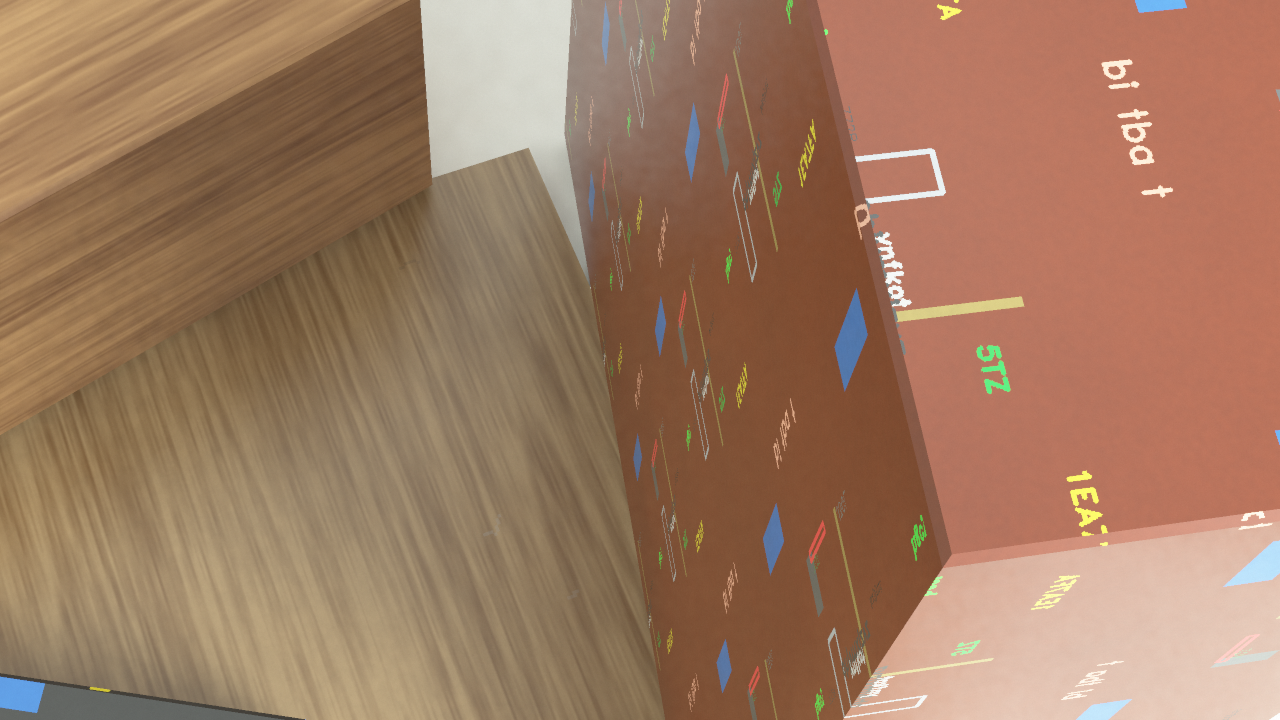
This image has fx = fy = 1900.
<question>Next, the distance between the point at (x=49, y=148) and the point at (x=654, y=557). Use mm. No need to be exact. Answer in JSON.</question>
<answer>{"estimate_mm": 125}</answer>
<question>What's the distance from my viewpoint to the point at (x=282, y=642)? Use mm. No need to be exact. Answer in JSON.</question>
<answer>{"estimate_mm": 355}</answer>
<question>Tell me the distance between the camera and the point at (x=1114, y=275). Use mm. No need to be exact. Answer in JSON.</question>
<answer>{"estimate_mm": 165}</answer>
<question>Tell me which of the point at (x=1025, y=252) and the point at (x=49, y=148) sits nearer to the lens. Answer in JSON.</question>
<answer>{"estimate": "point at (x=1025, y=252)"}</answer>
<question>Tell me how far it is between the point at (x=1025, y=252) and the point at (x=640, y=333). Use mm. No need to be exact. Answer in JSON.</question>
<answer>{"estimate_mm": 159}</answer>
<question>How far off is the point at (x=654, y=557) from whoever took this picture? Use mm. No need to be exact. Answer in JSON.</question>
<answer>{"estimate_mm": 339}</answer>
<question>What's the distance to the point at (x=607, y=546) from the camera position? Use mm. No need to be exact. Answer in JSON.</question>
<answer>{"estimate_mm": 367}</answer>
<question>Range to the point at (x=640, y=333)? Use mm. No need to be exact. Answer in JSON.</question>
<answer>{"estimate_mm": 321}</answer>
